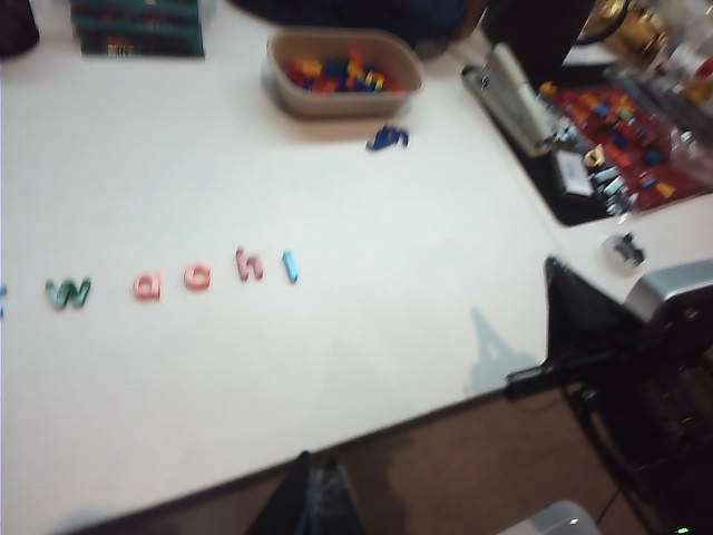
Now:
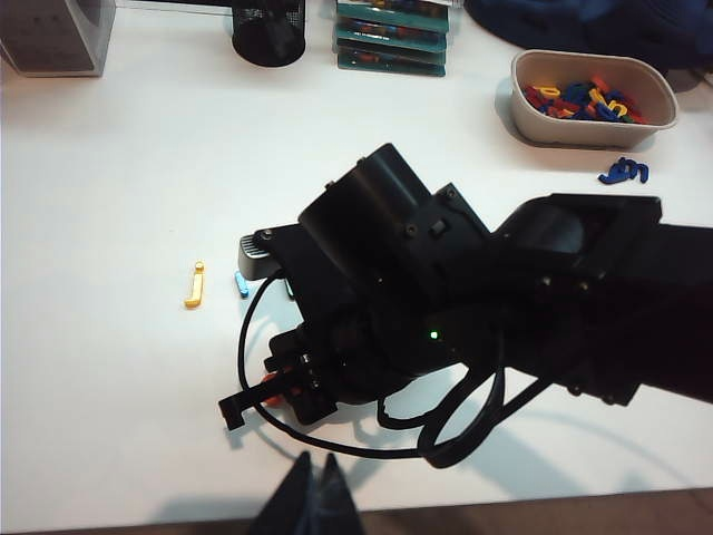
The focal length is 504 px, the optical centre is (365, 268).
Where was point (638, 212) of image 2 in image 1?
moved
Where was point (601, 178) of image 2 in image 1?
[368, 145]
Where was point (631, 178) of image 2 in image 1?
[395, 143]
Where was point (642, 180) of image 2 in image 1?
[404, 143]
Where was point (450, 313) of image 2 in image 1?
moved
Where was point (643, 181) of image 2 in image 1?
[405, 144]
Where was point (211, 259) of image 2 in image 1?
out of view
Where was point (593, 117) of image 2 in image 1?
[354, 89]
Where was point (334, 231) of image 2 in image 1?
moved
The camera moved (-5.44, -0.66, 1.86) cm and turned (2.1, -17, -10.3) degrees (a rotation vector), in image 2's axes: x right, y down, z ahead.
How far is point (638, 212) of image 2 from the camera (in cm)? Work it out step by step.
Same point in image 1: it moved, so can't triangulate
Depth ≈ 17.8 cm
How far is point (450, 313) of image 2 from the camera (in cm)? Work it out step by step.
Same point in image 1: it moved, so can't triangulate
Depth ≈ 20.0 cm
